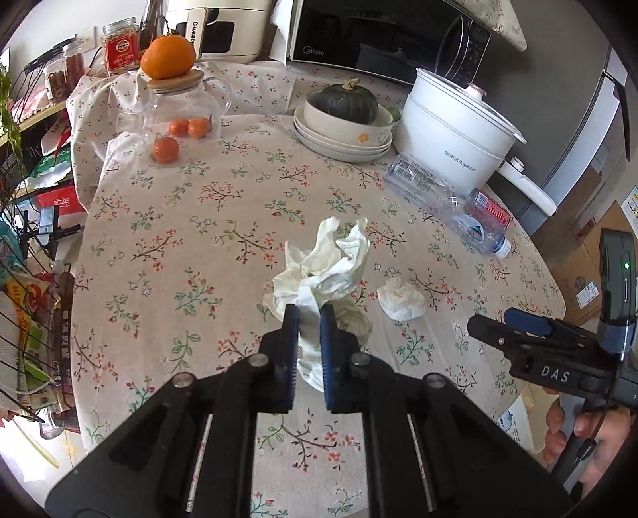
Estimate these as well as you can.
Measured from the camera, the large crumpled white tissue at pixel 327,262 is 13.6 cm away.
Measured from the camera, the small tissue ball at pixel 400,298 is 21.8 cm away.
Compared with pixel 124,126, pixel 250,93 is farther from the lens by 18.2 cm.
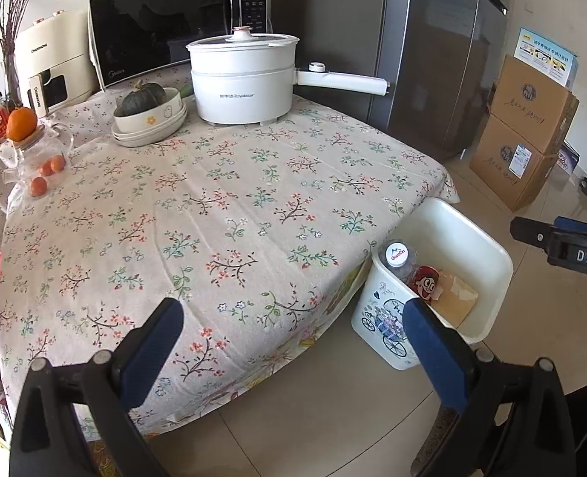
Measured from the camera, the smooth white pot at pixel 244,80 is 40.6 cm away.
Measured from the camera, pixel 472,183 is 93.2 cm away.
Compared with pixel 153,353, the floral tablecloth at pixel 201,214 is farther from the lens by 25.2 cm.
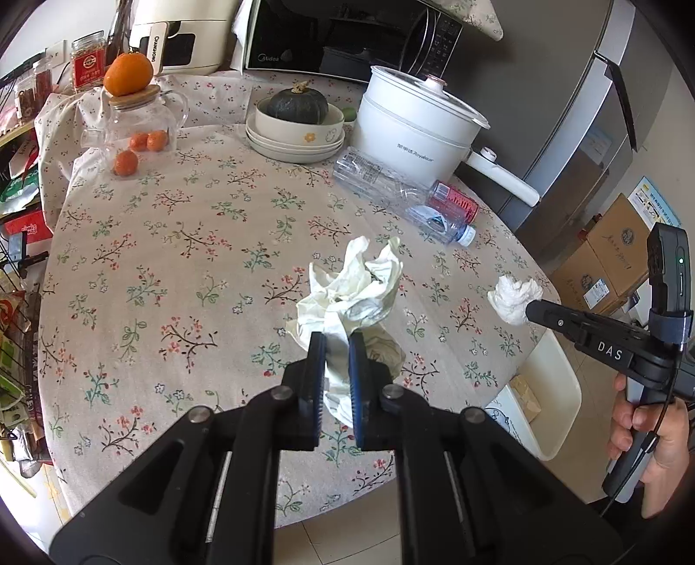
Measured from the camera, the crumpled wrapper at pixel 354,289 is 13.0 cm away.
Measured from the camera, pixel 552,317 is 16.1 cm away.
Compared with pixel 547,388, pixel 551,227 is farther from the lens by 26.3 cm.
